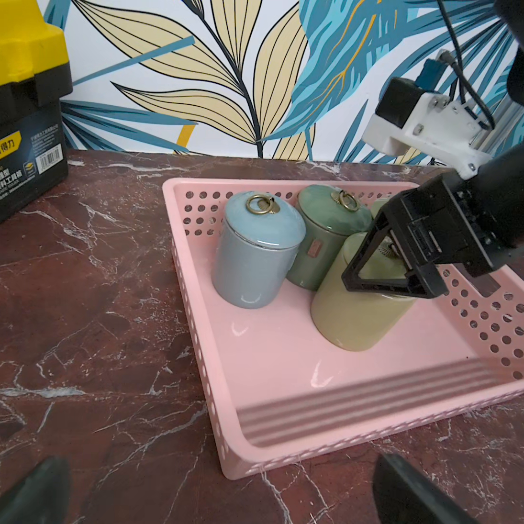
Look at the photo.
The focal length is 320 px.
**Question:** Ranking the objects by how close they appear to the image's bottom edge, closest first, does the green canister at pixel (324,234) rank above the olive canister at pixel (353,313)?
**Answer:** no

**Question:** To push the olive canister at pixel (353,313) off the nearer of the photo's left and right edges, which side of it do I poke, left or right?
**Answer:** left

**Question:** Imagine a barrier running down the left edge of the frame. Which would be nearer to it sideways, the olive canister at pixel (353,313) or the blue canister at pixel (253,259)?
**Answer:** the blue canister

